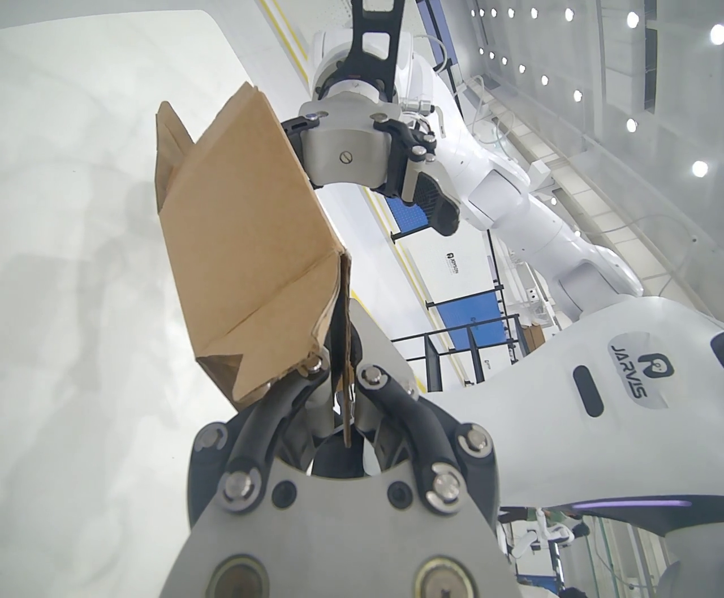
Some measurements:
What depth would a depth sensor at the camera report for point (110,403)? [centimeters] A rough figure will do. Write numbers in words.
Answer: twenty-two centimetres
Looking at this photo, would you say point (560,71) is nearer to the camera than point (498,408)?
Answer: no
Depth estimate for point (263,18), please. [centimeters] A rough figure will do. Write numbers in words.
Answer: one hundred ninety-eight centimetres
Compute the depth of point (301,66) in camera coordinates. [centimeters] A rough figure will do. Write numbers in words.
Answer: two hundred thirty-three centimetres
Tell me the distance from the viewpoint to point (451,304). [centimeters] A rough figure will do. Write numbers in words.
Answer: three hundred ninety-two centimetres
What's the camera's distance to point (625,116)? [centimeters] A rough figure will do. Write numbers in words.
Answer: three hundred twenty-one centimetres
If I drew a straight line from point (263,18) to point (498,408), how long would it be? [centimeters] A rough figure will do. Write numbers in words.
Answer: three hundred one centimetres
how far apart point (301,66) and point (451,304)
[centimeters] A rough figure will do. Write numbers in words.
Answer: three hundred twenty-nine centimetres
